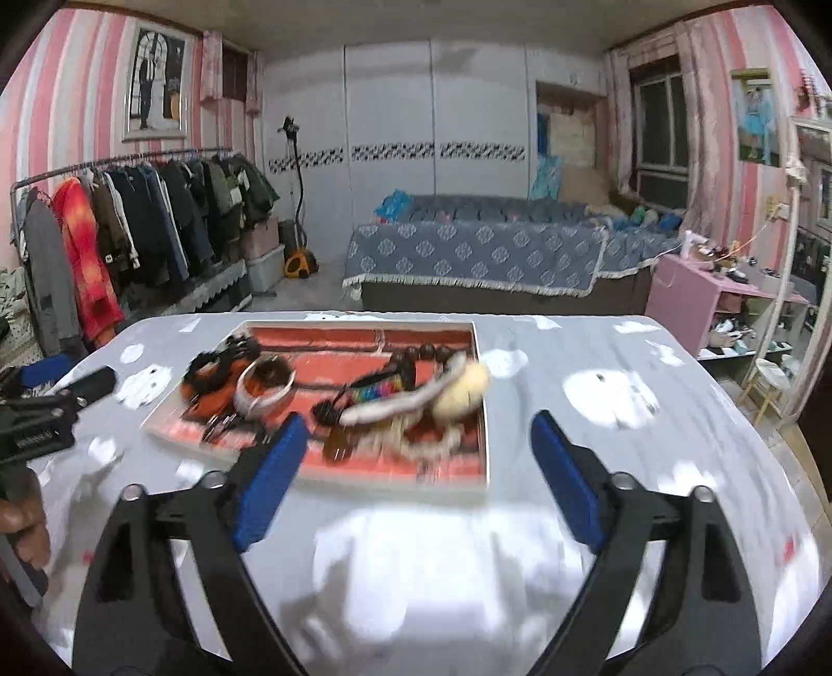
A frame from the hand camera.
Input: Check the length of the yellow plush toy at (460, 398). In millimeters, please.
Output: 59
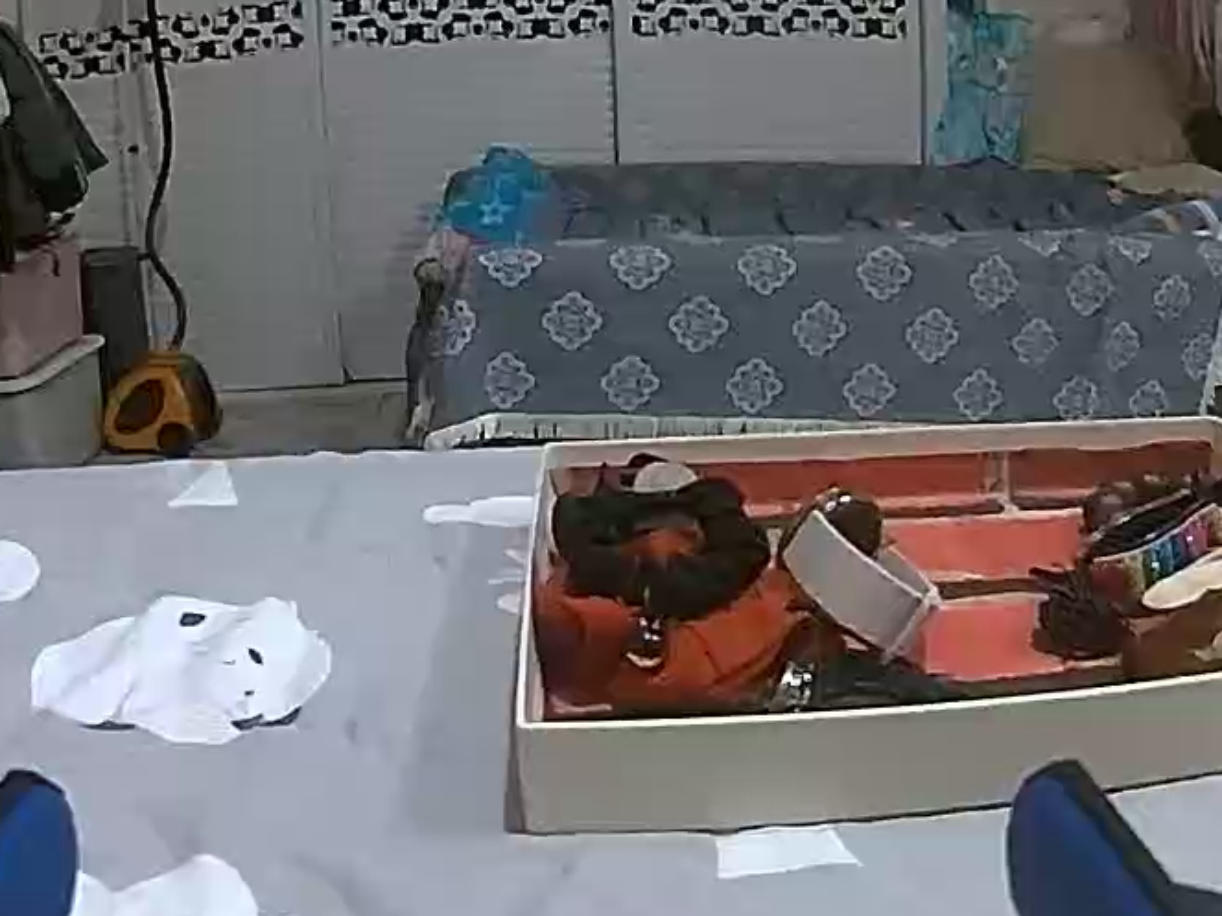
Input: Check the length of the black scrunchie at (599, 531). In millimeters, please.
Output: 64
